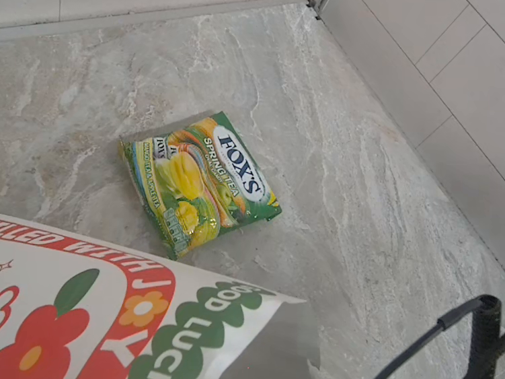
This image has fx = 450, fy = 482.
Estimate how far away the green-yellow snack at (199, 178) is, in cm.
46.6
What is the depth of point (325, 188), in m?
0.583
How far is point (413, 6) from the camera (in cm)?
71.8
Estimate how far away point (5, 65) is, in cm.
49.5
